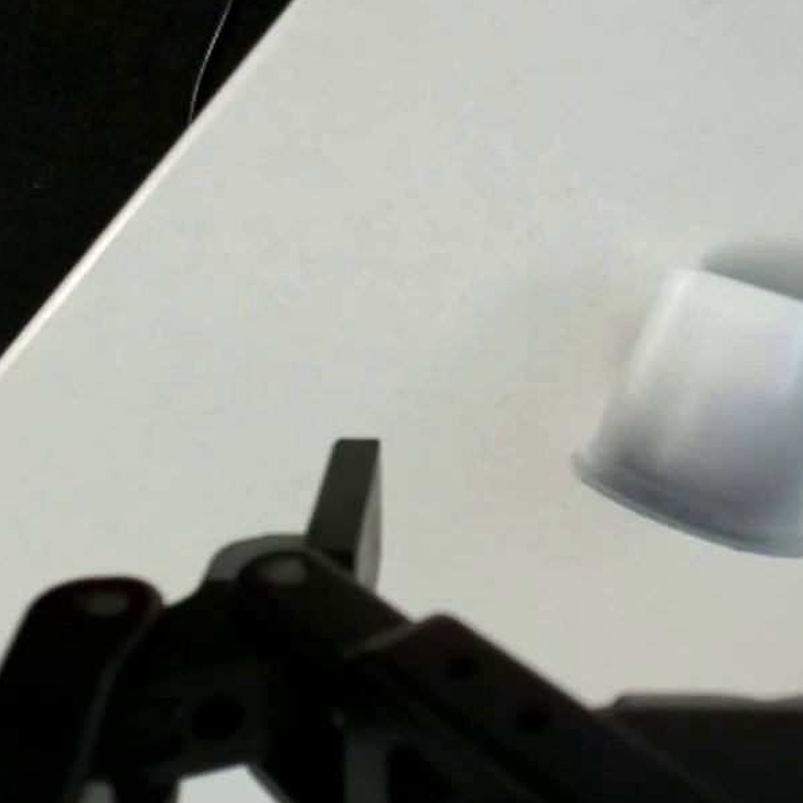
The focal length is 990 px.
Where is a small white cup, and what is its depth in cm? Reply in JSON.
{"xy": [700, 454], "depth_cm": 18.2}
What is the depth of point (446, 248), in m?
0.211
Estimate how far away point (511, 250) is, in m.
0.211
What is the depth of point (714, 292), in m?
0.193
